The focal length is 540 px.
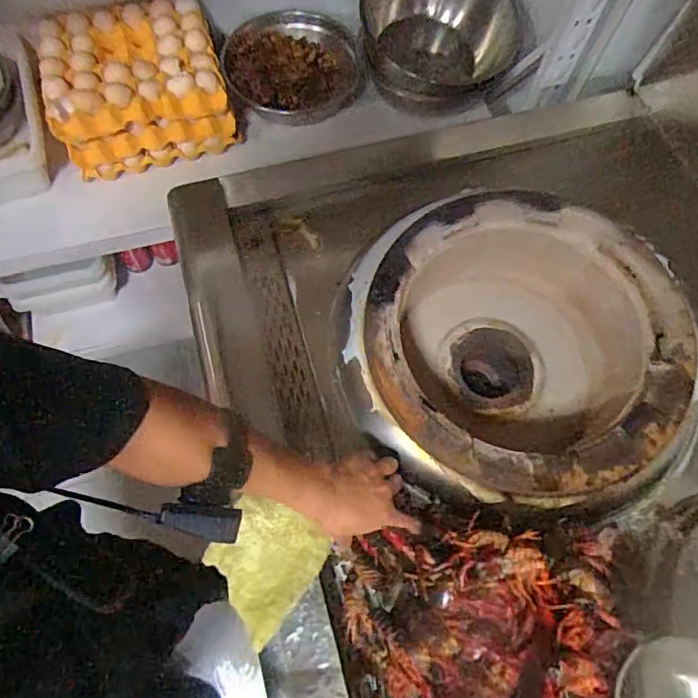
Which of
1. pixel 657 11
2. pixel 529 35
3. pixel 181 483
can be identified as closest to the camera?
pixel 181 483

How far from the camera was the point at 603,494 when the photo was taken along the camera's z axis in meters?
0.63

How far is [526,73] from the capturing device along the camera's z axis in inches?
37.55

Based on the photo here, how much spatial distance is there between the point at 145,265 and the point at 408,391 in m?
0.86

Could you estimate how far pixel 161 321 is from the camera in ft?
4.30

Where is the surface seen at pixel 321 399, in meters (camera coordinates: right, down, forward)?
(-0.037, 0.065, 0.706)

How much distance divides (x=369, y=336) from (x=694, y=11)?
699 mm

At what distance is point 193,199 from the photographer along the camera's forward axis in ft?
2.49

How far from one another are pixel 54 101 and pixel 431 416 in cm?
73.1

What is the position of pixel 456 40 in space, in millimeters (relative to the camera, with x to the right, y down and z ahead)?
(204, -586, 1015)

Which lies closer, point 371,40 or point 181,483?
point 181,483

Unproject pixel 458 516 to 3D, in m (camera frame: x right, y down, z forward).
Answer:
(0.126, 0.194, 0.644)

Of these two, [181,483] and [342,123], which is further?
[342,123]

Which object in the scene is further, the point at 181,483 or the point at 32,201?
the point at 32,201

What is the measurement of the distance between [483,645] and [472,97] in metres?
0.88

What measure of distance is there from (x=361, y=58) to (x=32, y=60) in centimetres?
58.5

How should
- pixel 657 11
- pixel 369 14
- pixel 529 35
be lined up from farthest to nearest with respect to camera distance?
pixel 369 14 → pixel 529 35 → pixel 657 11

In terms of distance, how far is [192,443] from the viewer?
43.8 cm

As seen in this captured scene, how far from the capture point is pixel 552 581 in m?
0.51

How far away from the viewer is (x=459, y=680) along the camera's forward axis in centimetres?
48.9

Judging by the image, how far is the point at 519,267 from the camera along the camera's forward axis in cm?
79.0

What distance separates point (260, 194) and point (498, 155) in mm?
385

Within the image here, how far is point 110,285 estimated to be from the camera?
3.915 feet
